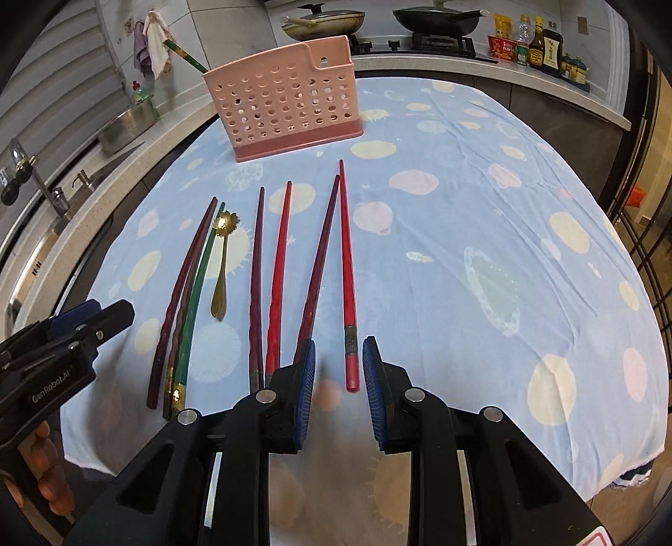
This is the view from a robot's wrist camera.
Which is the far one, the gold spoon at (222, 261) or the pink perforated utensil basket at (290, 98)? Reply in plain English.
Answer: When the gold spoon at (222, 261) and the pink perforated utensil basket at (290, 98) are compared by camera distance, the farther is the pink perforated utensil basket.
depth from camera for the green chopstick at (197, 286)
I need it in millimeters. Reply in plain English.
Answer: Along the camera's viewing axis, the green chopstick at (197, 286) is 203 mm out.
Estimate the real-world distance between the green chopstick at (197, 286) and the gold spoon at (222, 261). I need it in millimeters. Reply in plain English.
Answer: distance from the green chopstick at (197, 286) to the gold spoon at (222, 261) is roughly 32 mm
What's the distance to the spot at (272, 252) from the camera position in millimeters? Reply in plain English.
Answer: From the lens, the spot at (272, 252) is about 209 mm away.
